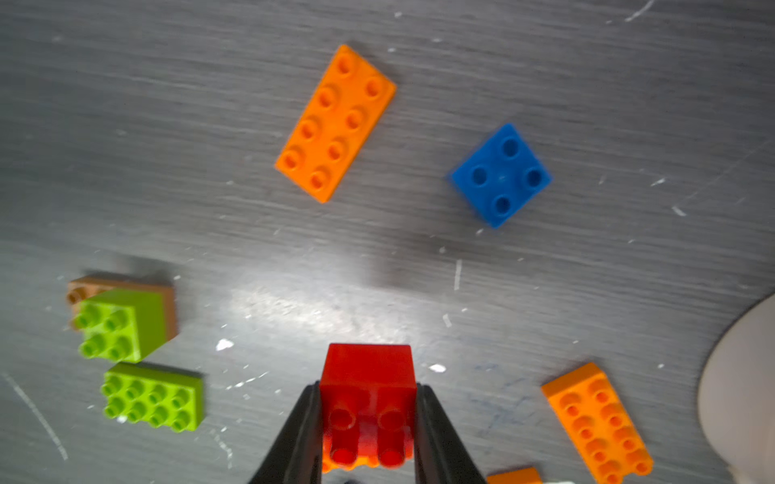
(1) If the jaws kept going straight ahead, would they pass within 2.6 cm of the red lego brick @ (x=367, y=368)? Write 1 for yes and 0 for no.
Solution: 1
